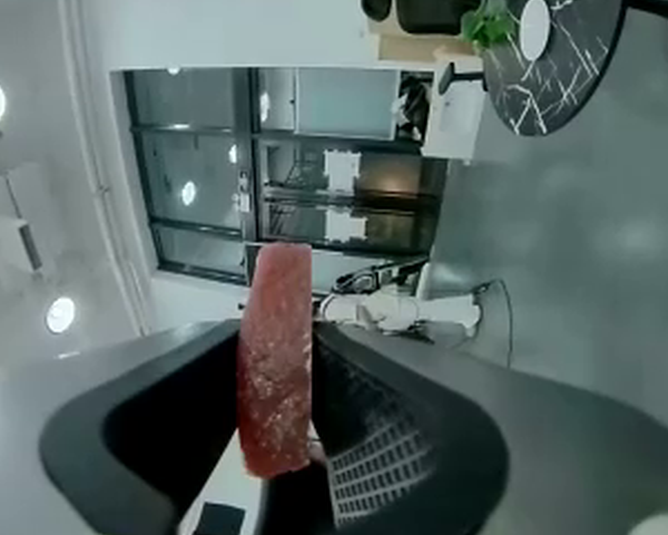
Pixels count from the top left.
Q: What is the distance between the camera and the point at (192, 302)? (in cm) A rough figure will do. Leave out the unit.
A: 567
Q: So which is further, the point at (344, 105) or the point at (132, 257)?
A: point at (132, 257)
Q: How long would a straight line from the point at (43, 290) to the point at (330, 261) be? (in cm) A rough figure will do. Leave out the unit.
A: 431
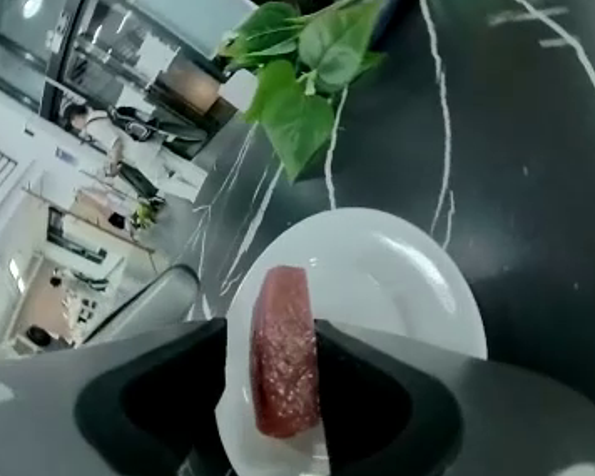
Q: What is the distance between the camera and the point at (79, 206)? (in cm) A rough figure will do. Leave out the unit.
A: 363
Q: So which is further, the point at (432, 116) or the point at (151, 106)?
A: point at (151, 106)
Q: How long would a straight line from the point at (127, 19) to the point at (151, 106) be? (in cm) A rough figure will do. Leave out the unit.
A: 125
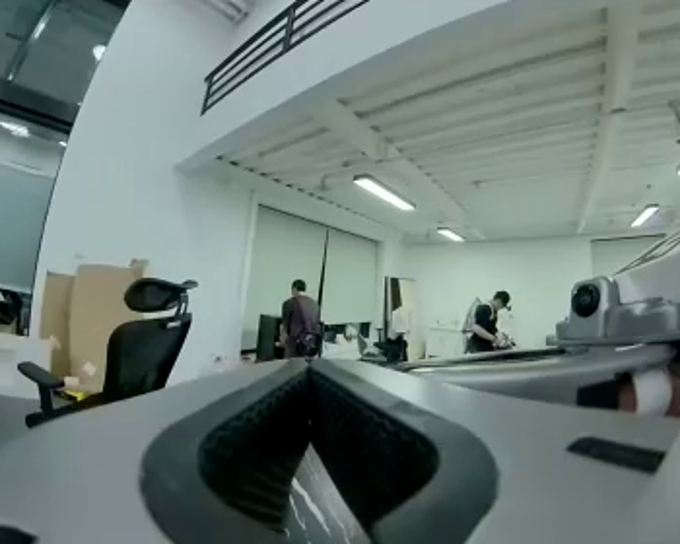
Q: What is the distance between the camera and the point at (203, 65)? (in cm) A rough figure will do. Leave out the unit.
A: 287
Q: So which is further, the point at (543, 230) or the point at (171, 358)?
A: point at (543, 230)
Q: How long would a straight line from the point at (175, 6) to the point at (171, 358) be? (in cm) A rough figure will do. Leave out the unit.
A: 411
